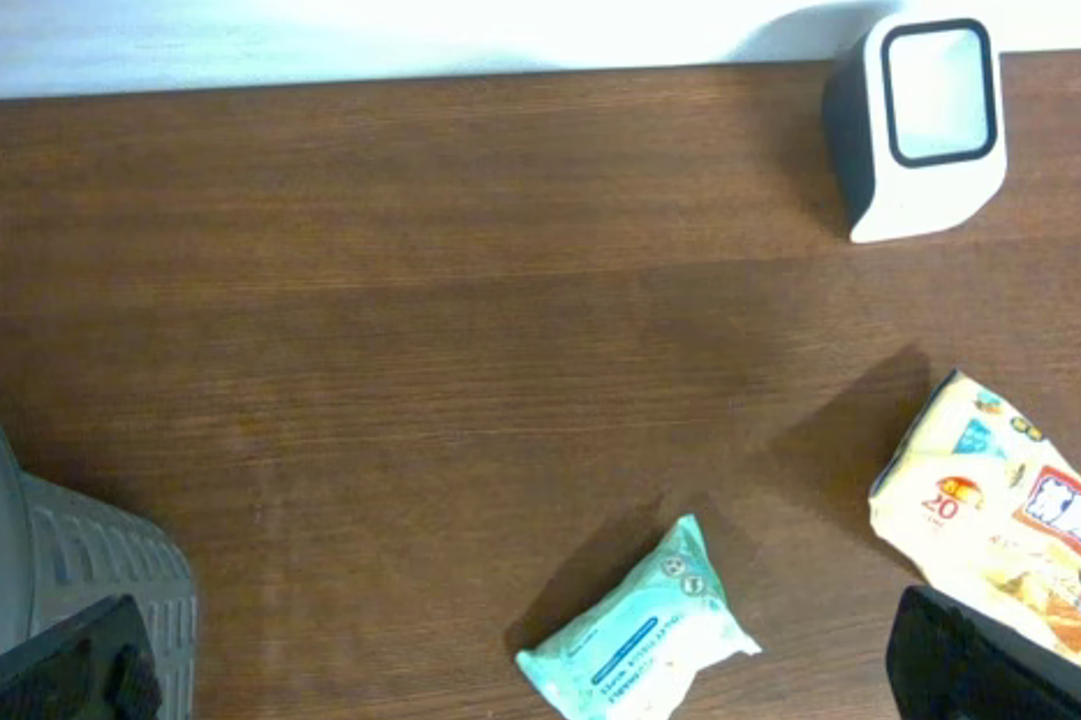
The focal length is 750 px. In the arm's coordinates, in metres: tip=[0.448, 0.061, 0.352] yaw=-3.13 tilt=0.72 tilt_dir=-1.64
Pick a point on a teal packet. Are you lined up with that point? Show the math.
Teal packet: pixel (612, 670)
Where the gripper would land if it went straight down: (479, 582)
Error right in the image ≈ 0.074 m
Error up in the image ≈ -0.046 m
Image right, in the arm's axes = (cos(yaw), sin(yaw)) = (cos(-3.13), sin(-3.13)) = (-1.000, -0.012)
Image up, in the arm's axes = (-sin(yaw), cos(yaw)) = (0.012, -1.000)
Move = error right × image right + error up × image up = 0.074 × (-1.000, -0.012) + (-0.046) × (0.012, -1.000) = (-0.075, 0.045) m
Goal = tip + move = (0.448, 0.061) + (-0.075, 0.045) = (0.373, 0.106) m
Length of the move = √((-0.075)² + 0.045²) = 0.087 m
Lined up (within 0.02 m)? 0.087 ≥ 0.02, so no
